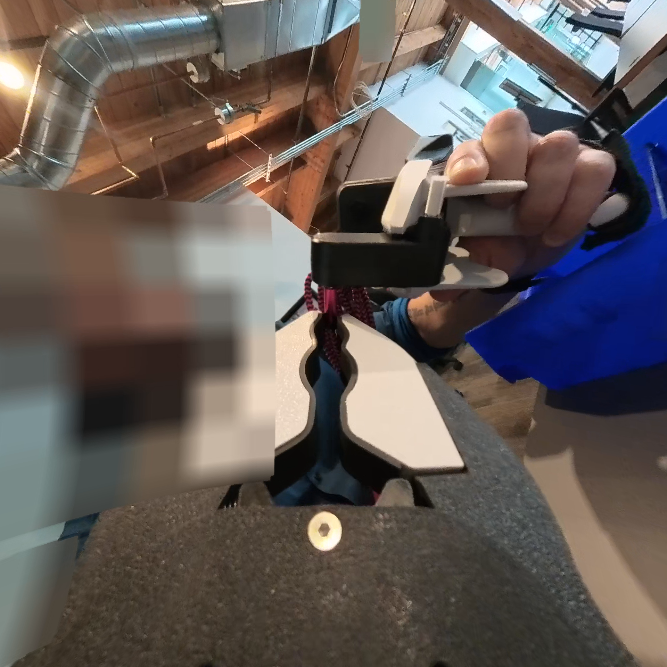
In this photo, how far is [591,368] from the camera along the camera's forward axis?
23.2cm

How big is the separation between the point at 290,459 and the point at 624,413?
0.258 m

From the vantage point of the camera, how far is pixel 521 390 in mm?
1561

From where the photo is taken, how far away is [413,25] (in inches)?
178.34

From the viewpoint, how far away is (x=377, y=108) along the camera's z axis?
4416mm

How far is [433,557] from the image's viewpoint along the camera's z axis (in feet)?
0.153

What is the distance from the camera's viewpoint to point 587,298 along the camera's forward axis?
0.191 meters

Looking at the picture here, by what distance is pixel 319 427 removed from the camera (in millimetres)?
465

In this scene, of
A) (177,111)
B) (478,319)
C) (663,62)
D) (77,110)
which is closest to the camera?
(478,319)

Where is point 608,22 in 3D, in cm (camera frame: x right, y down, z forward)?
(202.8, -230.0, 206.7)

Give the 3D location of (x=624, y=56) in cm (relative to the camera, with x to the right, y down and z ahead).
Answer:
(130.6, -124.4, 125.8)

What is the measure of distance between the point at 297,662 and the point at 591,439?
0.867 feet

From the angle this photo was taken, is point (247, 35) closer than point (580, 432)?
No

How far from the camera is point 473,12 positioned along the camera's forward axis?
8.605 feet

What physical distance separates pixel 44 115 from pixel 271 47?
5.053ft

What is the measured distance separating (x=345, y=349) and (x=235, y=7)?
2.518 m

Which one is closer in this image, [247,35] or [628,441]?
[628,441]

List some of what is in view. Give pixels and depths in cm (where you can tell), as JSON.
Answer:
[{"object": "braided magenta-and-black cable", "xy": [330, 299]}, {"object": "blue bin", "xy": [577, 288], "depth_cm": 18.9}]
